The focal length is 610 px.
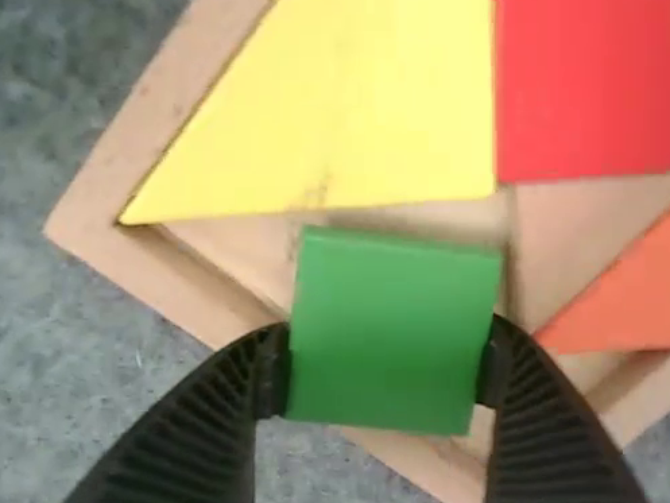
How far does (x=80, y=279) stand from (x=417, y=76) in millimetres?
78

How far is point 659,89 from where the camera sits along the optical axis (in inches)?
3.87

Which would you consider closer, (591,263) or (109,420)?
(591,263)

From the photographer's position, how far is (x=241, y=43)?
0.100 metres

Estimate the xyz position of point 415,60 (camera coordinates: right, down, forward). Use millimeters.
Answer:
(13, -32, 99)

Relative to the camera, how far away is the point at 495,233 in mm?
118

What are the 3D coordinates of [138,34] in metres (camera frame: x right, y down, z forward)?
(-0.034, -0.038, 0.108)

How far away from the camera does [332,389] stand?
11.6 cm

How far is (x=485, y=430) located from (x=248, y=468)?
0.067 metres

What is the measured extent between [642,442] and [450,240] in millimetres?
71

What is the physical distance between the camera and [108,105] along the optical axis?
113 mm

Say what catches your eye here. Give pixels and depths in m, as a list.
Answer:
- tray [101,238]: 0.115 m
- yellow triangle [352,92]: 0.102 m
- green square [391,312]: 0.110 m

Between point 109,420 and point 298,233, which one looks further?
point 109,420

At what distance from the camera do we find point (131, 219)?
113 mm

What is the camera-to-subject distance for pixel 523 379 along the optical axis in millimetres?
100

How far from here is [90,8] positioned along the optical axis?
4.18 inches

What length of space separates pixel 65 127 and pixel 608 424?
12.3 centimetres

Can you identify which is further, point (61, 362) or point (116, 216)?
point (61, 362)
